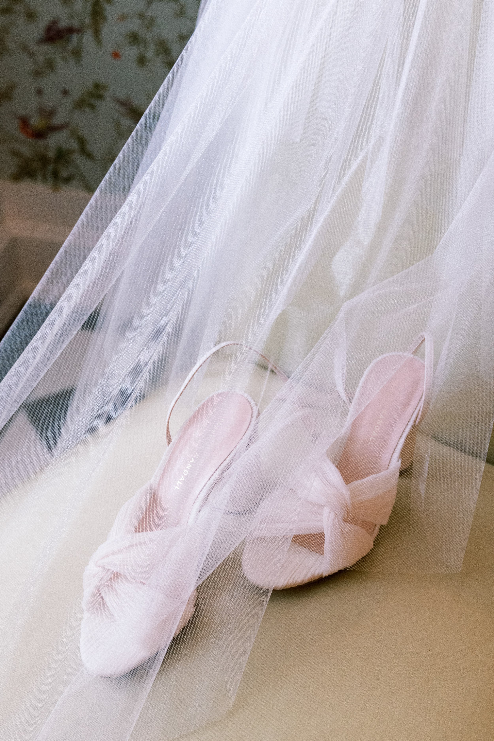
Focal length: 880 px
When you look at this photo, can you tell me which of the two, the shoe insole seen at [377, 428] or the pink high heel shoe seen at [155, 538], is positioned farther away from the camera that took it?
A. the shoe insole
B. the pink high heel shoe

A. the shoe insole

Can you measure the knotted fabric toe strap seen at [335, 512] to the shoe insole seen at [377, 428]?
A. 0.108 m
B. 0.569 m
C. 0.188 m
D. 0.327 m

A. 0.108 m

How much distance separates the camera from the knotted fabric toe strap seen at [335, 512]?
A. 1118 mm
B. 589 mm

B. 589 mm

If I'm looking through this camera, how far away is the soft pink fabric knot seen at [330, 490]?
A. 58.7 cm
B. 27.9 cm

A. 58.7 cm

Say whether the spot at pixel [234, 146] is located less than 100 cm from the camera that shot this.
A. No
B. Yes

B. Yes

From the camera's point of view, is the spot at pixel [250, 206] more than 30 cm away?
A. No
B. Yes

B. Yes

